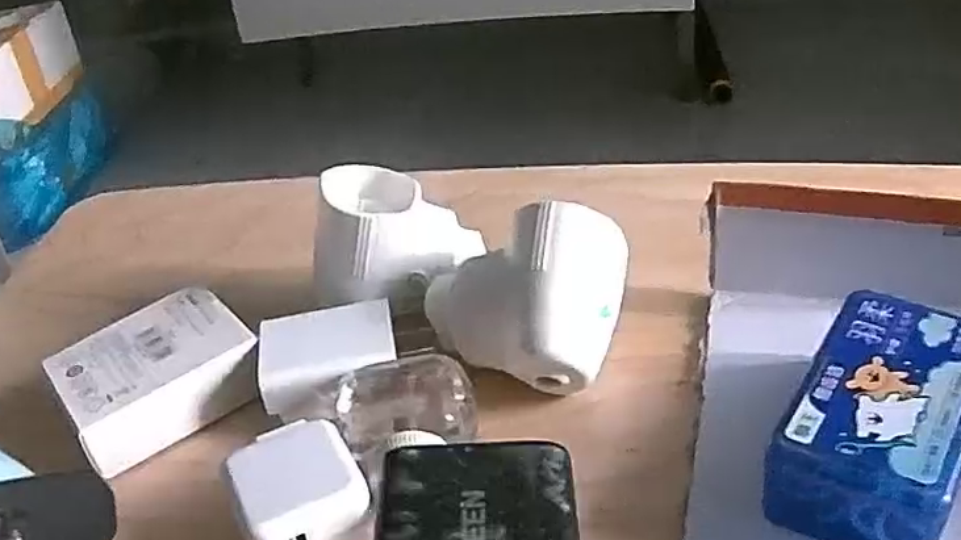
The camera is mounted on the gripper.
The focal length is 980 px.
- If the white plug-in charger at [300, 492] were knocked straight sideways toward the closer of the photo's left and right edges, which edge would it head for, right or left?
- Left
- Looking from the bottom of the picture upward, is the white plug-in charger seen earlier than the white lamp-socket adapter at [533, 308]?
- Yes
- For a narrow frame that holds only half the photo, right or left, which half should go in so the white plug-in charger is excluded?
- Right
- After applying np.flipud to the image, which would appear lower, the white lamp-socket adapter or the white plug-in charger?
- The white lamp-socket adapter
